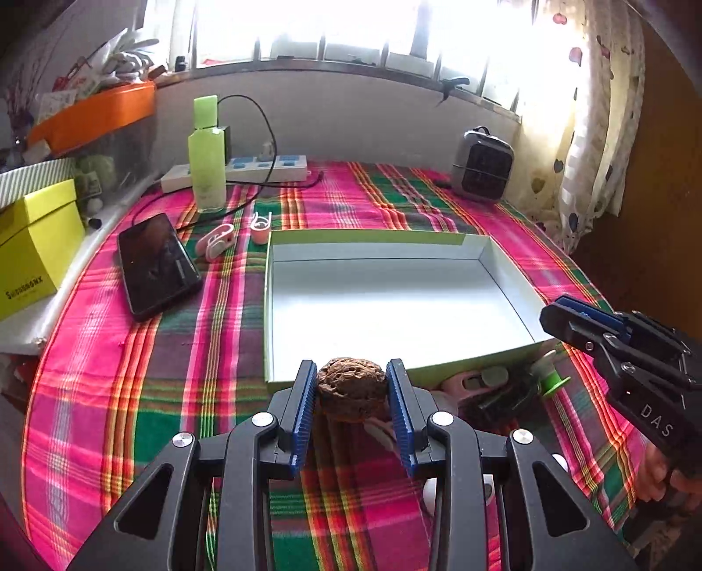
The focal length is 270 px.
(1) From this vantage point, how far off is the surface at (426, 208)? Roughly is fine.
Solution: approximately 380mm
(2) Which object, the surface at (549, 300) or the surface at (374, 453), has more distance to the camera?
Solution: the surface at (549, 300)
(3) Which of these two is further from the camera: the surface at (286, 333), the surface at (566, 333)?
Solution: the surface at (286, 333)
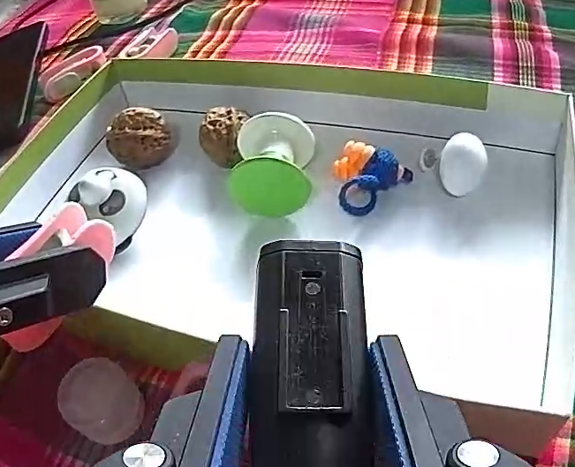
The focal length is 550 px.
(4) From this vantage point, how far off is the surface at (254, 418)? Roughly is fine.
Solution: approximately 106mm
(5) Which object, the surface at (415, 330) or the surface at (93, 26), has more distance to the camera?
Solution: the surface at (93, 26)
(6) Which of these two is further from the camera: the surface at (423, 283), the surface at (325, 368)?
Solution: the surface at (423, 283)
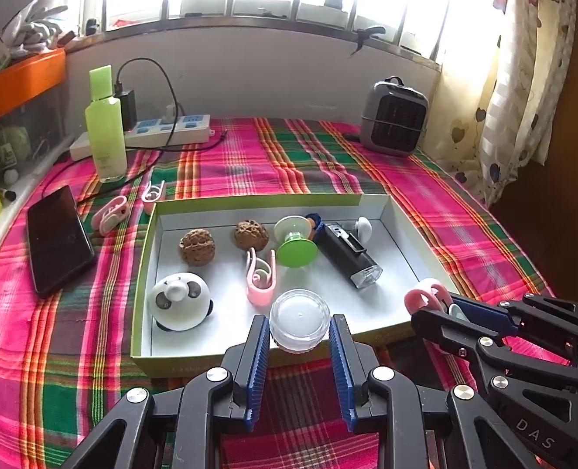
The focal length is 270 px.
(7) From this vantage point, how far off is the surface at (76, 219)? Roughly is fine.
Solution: approximately 222mm
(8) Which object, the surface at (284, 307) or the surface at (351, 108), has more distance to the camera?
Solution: the surface at (351, 108)
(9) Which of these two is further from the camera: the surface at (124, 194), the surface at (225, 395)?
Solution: the surface at (124, 194)
